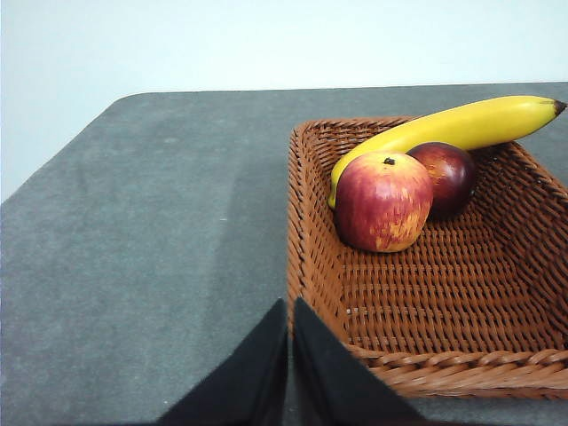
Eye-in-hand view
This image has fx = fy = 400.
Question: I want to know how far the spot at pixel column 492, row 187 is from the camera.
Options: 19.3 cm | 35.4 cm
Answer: 35.4 cm

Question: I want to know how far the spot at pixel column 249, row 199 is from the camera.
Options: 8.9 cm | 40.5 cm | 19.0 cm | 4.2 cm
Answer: 40.5 cm

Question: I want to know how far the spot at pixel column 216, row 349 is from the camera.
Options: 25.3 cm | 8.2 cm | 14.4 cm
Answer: 25.3 cm

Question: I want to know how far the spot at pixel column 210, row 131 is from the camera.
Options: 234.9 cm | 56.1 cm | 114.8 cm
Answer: 56.1 cm

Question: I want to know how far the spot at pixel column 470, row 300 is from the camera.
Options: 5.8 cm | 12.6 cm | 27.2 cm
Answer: 27.2 cm

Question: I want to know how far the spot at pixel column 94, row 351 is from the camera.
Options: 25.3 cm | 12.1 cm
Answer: 25.3 cm

